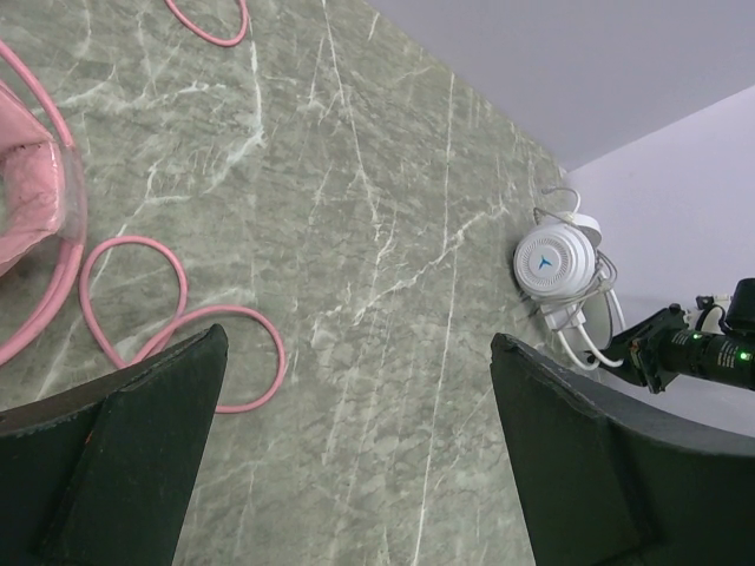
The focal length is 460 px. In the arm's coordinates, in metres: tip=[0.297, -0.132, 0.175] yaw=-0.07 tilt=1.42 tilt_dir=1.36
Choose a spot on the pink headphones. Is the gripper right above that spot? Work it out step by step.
Pink headphones: at (40, 170)
Going straight down, the gripper lands at: (157, 413)
Error right in the image ≈ -0.092 m
Error up in the image ≈ 0.087 m
Image right, in the arm's axes = (cos(yaw), sin(yaw)) = (cos(-0.07), sin(-0.07)) = (0.998, -0.070)
Image up, in the arm's axes = (-sin(yaw), cos(yaw)) = (0.070, 0.998)
Move = error right × image right + error up × image up = -0.092 × (0.998, -0.070) + 0.087 × (0.070, 0.998) = (-0.086, 0.093) m
New position = tip + move = (0.297, -0.132) + (-0.086, 0.093) = (0.211, -0.039) m
Length of the move = √((-0.086)² + 0.093²) = 0.127 m
Lined up (within 0.02 m)? 0.127 ≥ 0.02, so no
